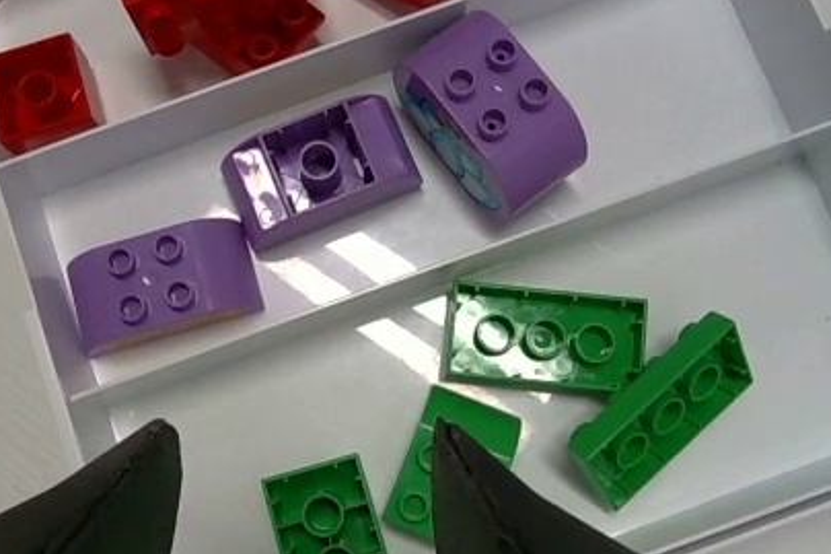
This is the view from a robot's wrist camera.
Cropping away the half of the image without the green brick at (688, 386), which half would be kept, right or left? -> right
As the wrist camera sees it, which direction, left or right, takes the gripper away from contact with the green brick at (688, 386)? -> left
